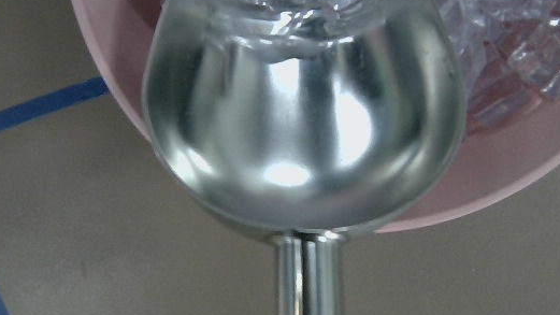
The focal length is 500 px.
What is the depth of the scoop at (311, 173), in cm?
14.6
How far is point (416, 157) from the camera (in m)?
0.14
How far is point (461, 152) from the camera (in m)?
0.19
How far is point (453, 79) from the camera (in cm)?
15.1
